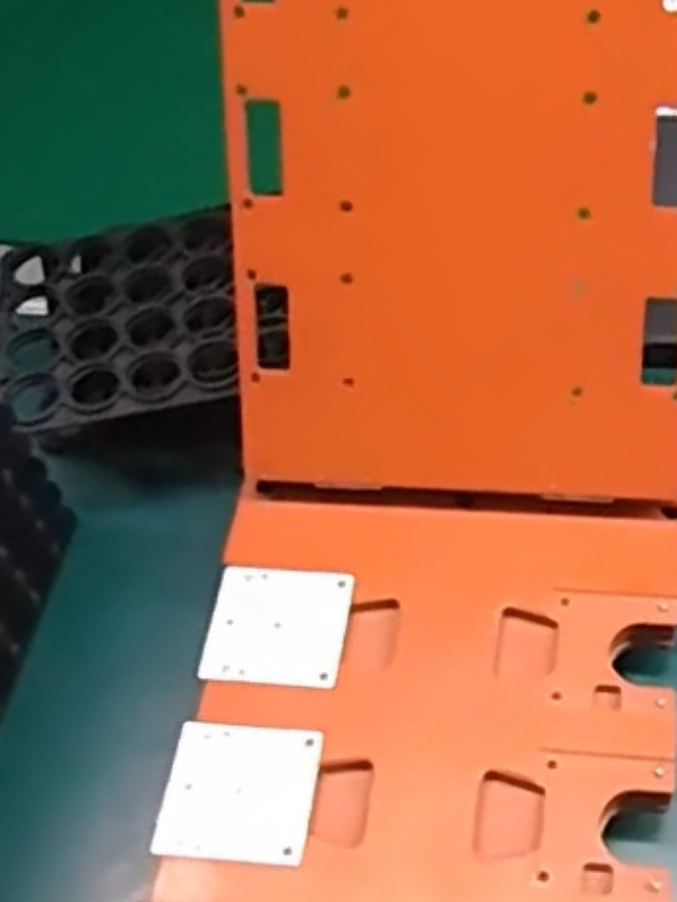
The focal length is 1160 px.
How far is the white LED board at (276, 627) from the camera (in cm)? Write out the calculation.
Opposite edges: (208, 627), (346, 627)
Real size ~ 4.8 cm
Size in the image = 346 - 208 = 138 px
Distance from the camera = focal length * real size / size in the image = 1160 * 4.8 / 138 = 40.3 cm
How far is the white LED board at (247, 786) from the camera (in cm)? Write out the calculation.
Opposite edges: (163, 795), (314, 794)
Real size ~ 4.9 cm
Size in the image = sqrt((314 - 163)**2 + (795 - 794)**2) = 151 px
Distance from the camera = focal length * real size / size in the image = 1160 * 4.9 / 151 = 37.6 cm
